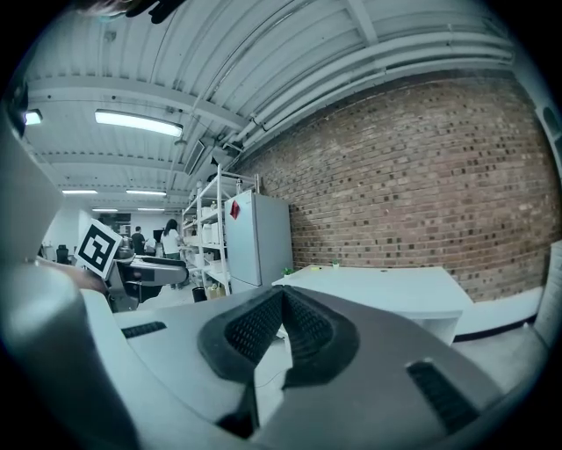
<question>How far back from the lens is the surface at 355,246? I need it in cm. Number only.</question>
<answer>109.8</answer>
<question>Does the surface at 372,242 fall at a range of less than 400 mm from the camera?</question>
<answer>no</answer>
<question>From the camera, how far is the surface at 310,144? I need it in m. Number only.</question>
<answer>1.389</answer>
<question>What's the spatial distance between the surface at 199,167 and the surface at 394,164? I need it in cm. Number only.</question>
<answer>331.3</answer>
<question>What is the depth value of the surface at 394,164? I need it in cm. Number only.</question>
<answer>85.5</answer>
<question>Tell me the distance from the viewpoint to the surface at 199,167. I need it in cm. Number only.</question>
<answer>255.3</answer>
